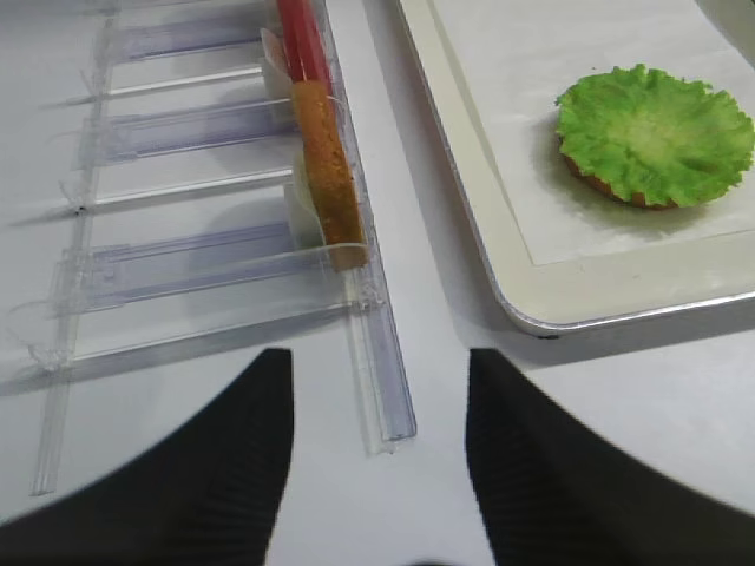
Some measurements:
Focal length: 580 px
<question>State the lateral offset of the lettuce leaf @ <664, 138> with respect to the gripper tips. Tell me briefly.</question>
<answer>Probably 0.174 m right.</answer>
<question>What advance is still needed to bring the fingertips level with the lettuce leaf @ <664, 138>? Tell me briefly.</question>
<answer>0.249 m ahead.</answer>
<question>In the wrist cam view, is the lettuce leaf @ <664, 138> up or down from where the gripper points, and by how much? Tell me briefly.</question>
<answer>0.008 m up in the tool frame.</answer>
